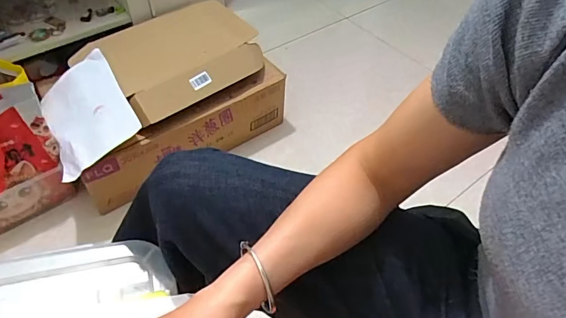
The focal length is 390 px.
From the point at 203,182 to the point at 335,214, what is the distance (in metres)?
0.147

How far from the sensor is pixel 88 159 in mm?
808

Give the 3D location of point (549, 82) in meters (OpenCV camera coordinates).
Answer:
(0.145, -0.043, 0.219)

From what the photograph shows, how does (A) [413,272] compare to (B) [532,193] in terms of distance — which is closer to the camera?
(B) [532,193]

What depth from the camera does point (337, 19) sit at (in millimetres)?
1597

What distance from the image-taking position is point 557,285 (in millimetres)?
223

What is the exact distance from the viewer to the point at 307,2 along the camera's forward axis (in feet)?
5.278

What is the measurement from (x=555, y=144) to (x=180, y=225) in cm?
35.0

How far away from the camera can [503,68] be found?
24.9 centimetres

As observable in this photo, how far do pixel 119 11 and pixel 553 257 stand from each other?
1.091m

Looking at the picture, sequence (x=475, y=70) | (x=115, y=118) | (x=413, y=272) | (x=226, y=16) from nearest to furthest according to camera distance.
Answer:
(x=475, y=70)
(x=413, y=272)
(x=115, y=118)
(x=226, y=16)

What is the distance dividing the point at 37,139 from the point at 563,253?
91.0 cm

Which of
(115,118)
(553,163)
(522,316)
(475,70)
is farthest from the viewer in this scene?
(115,118)

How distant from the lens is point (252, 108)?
1032 mm

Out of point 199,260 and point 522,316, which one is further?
point 199,260

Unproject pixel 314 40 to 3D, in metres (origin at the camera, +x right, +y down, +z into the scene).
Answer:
(0.120, -0.469, 1.511)

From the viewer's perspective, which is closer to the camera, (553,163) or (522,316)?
(553,163)

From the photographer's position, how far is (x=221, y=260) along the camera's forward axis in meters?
0.438

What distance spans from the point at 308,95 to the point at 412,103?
1.088 m

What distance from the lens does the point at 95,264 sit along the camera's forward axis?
54.1 cm

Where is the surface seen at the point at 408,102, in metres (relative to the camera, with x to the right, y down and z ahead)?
(0.117, -0.054, 0.370)

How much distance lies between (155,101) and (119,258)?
1.347ft

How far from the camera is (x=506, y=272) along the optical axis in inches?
10.11
